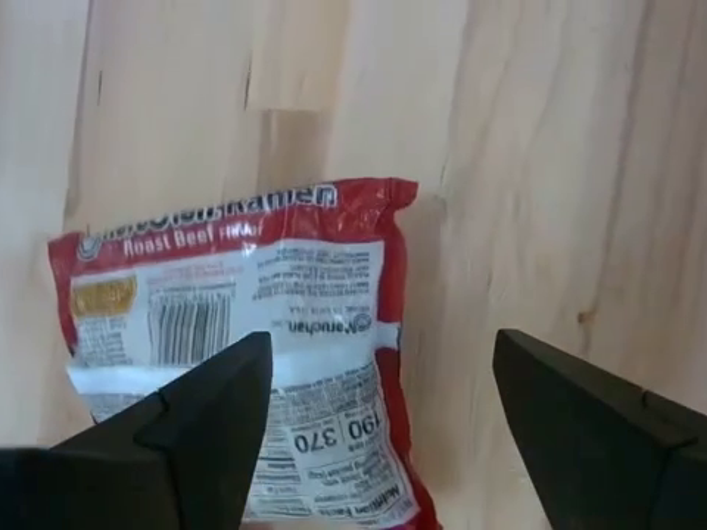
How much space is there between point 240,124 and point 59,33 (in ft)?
0.382

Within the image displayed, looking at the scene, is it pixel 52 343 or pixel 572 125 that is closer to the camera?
pixel 572 125

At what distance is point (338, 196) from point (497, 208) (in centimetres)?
5.4

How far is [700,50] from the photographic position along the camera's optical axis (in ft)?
0.469

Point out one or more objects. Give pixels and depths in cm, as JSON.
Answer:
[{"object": "red ramen packet", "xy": [315, 354], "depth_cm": 13.8}]

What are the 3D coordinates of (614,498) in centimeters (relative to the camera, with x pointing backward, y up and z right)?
(-6.8, -3.4, 3.7)

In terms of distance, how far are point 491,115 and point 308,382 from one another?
106mm

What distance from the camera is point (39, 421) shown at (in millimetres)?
230

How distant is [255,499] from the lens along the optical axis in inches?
5.83

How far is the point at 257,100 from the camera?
19.2 centimetres

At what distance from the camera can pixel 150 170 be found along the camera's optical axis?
0.209 meters

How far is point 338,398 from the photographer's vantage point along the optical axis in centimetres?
13.7

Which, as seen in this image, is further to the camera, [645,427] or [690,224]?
[690,224]

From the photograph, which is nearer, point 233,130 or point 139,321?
point 139,321

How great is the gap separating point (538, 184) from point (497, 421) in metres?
0.080

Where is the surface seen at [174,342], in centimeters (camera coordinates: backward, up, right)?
(-15.5, -2.5, -5.9)

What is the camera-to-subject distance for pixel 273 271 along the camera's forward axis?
0.489ft

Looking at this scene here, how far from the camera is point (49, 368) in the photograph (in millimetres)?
228
